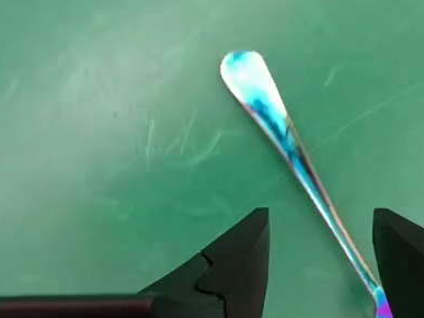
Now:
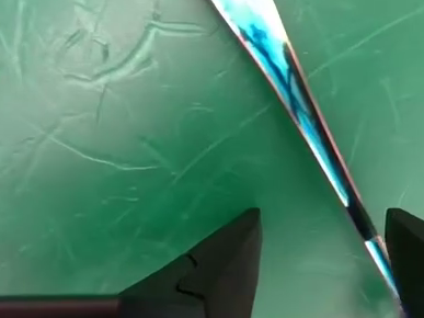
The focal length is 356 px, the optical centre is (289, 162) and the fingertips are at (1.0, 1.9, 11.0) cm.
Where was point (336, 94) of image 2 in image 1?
[325, 162]
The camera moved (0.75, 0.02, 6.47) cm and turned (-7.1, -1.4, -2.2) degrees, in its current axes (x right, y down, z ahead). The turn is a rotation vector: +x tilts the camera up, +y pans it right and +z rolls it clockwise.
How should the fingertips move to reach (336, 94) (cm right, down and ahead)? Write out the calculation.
Same point in image 1: (325, 162)
Lens distortion: small
Corrected for the turn = (325, 162) rotated by (7.1, 1.4, 2.2) degrees = (335, 119)
Parallax in y = 119 - 94 = 25 px
Pixels from centre = 119 - 162 = -43 px
Depth = (focal length * move down - pixels from centre * move ahead) / parallax = (356 * 0.02 - (-43) * 6.47) / 25 = (7.12 - (-278.21)) / 25 = 285.33 / 25 = 11.4 cm
Right of the camera = (x - centre x) * depth / focal length = (336 - 289) * 11.4 / 356 = 1.5 cm
Down from the camera = (y - centre y) * depth / focal length = (94 - 162) * 11.4 / 356 = -2.2 cm
Offset = (right, down, depth) - fingertips = (1.5, -2.2, 11.4) - (1.0, 1.9, 11.0) = (0.5, -4.1, 0.4) cm
Is that point where the fingertips would close? no
